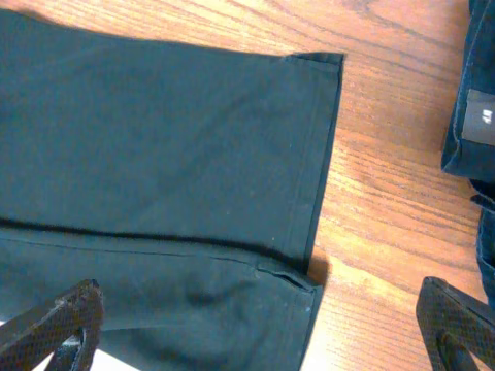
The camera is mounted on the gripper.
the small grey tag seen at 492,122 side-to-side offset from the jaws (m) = right: 0.165
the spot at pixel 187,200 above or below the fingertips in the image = above
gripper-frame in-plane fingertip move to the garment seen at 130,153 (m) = left: 0.121, down: 0.034
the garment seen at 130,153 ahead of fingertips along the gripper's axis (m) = 0.228
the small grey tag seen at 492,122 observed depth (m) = 0.234
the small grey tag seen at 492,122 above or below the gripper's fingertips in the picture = above
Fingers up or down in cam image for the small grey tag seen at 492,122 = up
